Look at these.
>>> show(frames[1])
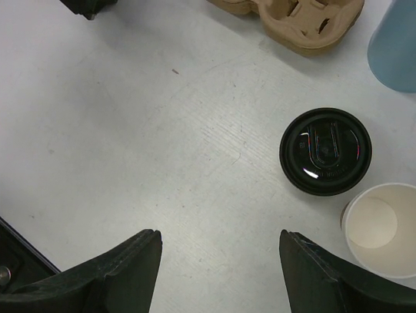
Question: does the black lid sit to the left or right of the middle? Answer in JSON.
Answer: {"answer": "right"}

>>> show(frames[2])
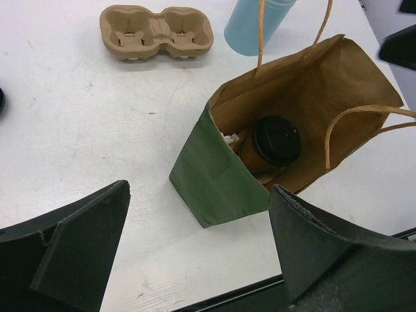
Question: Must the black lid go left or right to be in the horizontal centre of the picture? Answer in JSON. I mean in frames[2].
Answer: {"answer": "left"}

